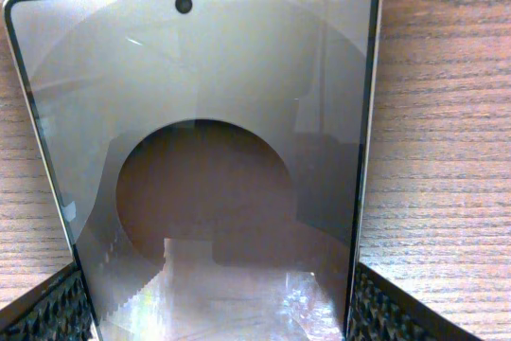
> Let me know the depth of the phone at <199, 98>. No need to be exact.
Roughly 7 cm.
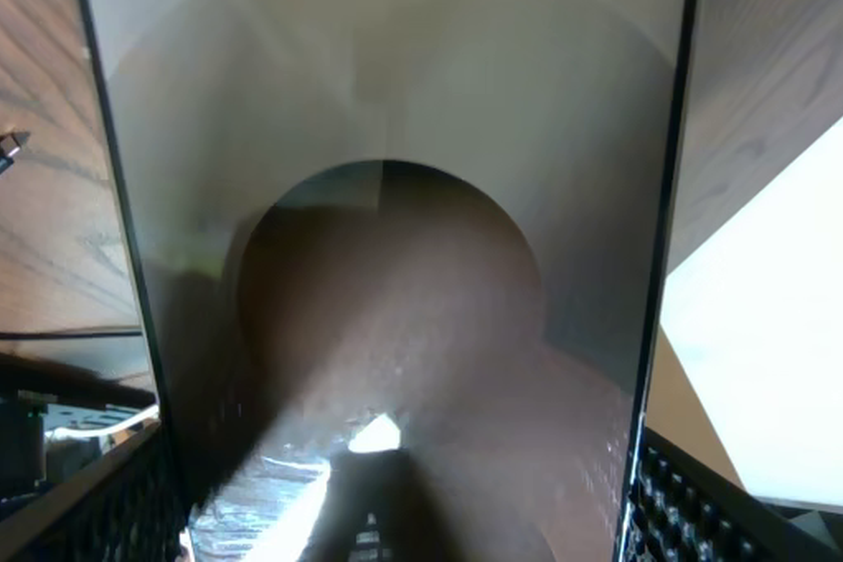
> Let me know the depth of the phone at <393, 131>. No need to be exact.
Roughly 7 cm.
